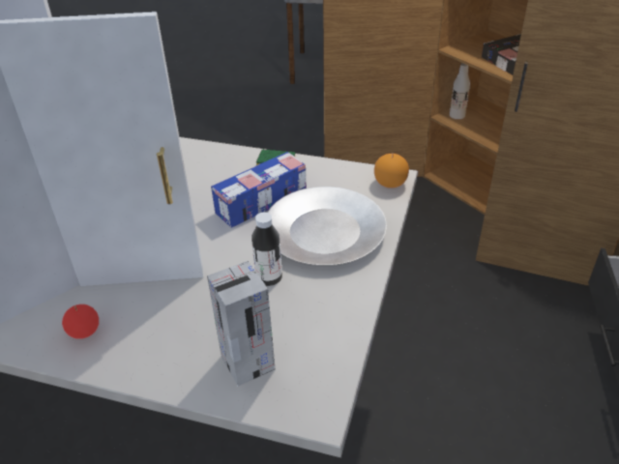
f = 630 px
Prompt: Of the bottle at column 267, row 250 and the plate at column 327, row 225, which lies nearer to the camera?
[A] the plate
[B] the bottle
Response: [B] the bottle

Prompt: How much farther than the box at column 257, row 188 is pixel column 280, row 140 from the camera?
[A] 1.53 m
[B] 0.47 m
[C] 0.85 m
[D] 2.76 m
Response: [A] 1.53 m

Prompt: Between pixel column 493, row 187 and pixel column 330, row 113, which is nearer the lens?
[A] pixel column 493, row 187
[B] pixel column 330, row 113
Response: [A] pixel column 493, row 187

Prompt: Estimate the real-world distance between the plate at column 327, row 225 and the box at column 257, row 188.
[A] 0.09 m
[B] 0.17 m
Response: [B] 0.17 m

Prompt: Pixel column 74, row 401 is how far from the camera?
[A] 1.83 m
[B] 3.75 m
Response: [A] 1.83 m

